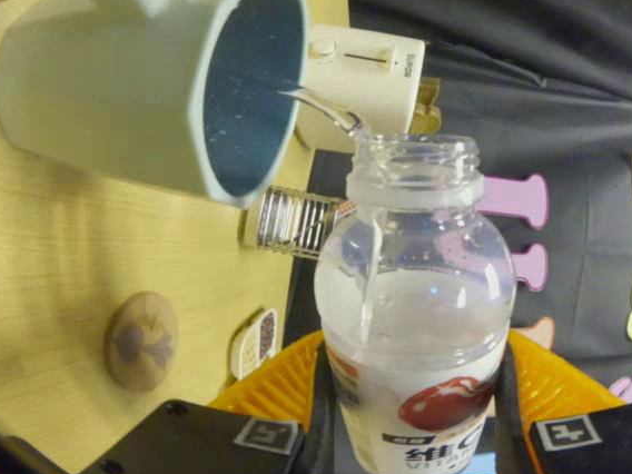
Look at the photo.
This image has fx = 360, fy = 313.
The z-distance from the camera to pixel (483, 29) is 871 mm.
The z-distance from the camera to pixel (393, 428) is 106 mm.
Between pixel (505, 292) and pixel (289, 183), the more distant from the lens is pixel (289, 183).
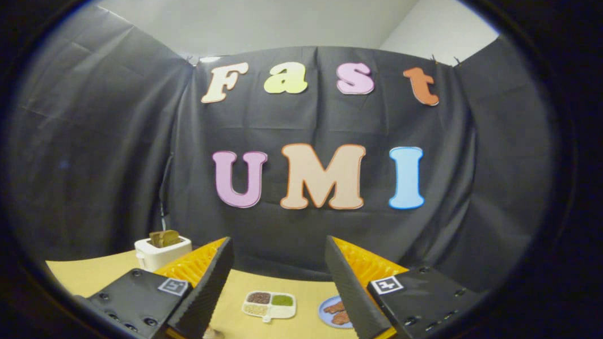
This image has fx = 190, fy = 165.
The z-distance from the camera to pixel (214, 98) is 997 mm.
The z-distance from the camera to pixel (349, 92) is 827 mm.
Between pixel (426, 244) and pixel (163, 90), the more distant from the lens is pixel (163, 90).
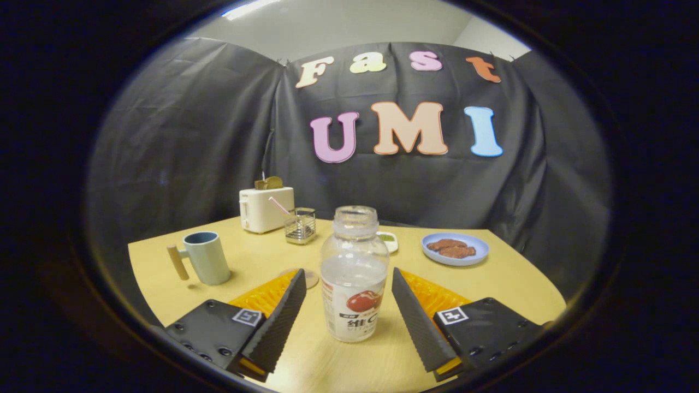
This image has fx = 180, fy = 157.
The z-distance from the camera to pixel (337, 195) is 991 mm.
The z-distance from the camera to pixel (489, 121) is 583 mm.
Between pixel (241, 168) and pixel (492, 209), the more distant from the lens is pixel (241, 168).
